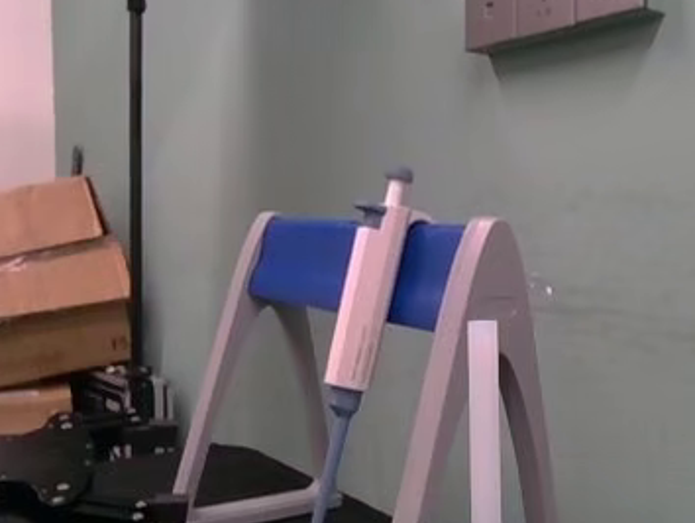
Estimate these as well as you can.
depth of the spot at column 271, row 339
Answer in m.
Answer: 1.466 m
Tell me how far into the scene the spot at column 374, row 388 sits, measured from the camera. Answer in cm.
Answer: 116.9 cm
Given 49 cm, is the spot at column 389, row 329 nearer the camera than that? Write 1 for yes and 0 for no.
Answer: 0
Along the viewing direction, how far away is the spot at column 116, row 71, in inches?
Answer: 84.6 in
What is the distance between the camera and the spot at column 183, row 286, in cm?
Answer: 176.9 cm
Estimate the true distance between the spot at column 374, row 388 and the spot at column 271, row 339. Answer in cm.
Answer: 35.0 cm
